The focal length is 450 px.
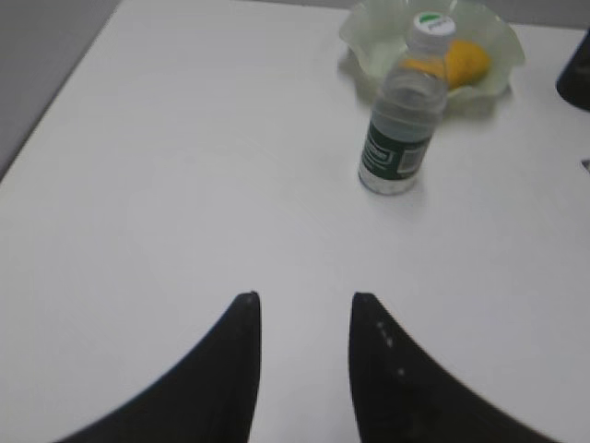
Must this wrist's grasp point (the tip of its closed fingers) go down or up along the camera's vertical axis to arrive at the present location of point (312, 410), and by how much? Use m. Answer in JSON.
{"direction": "down", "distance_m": 0.110}

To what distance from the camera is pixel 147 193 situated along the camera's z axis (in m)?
0.437

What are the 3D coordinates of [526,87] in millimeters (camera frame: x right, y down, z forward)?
(287, -146, 566)

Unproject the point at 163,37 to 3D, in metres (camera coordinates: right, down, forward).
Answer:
(-0.171, -0.219, 0.595)

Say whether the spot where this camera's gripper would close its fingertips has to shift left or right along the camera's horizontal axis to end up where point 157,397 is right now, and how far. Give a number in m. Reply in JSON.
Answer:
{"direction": "left", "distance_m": 0.025}

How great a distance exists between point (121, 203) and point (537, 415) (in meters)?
0.384

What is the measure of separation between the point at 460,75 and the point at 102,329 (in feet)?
1.448

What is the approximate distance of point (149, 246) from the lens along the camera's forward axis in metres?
0.401

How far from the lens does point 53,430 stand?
12.24 inches

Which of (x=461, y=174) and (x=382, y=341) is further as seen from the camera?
(x=461, y=174)

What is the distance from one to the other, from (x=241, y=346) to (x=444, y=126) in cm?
47.5

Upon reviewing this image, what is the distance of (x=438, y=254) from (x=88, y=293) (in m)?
0.300

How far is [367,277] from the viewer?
0.391 m

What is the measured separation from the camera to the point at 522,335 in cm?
36.5

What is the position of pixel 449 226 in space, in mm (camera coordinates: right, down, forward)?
(145, 20, 428)

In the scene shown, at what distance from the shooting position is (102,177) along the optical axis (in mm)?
446

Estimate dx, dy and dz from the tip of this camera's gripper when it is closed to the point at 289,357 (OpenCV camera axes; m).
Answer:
(-0.007, 0.081, 0.227)

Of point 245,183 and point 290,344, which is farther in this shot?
point 245,183

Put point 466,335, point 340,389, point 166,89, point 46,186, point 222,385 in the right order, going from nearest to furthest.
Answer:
point 222,385 → point 340,389 → point 466,335 → point 46,186 → point 166,89

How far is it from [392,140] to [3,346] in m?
0.343

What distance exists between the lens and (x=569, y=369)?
350 mm

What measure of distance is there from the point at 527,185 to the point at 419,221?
0.128 meters

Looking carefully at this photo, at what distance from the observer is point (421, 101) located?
35.3 centimetres

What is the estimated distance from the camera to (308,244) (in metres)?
0.409

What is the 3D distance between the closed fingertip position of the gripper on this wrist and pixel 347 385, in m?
0.240

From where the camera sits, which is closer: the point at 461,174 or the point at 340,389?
the point at 340,389

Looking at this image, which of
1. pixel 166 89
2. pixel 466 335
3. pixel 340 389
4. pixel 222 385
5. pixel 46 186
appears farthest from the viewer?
pixel 166 89
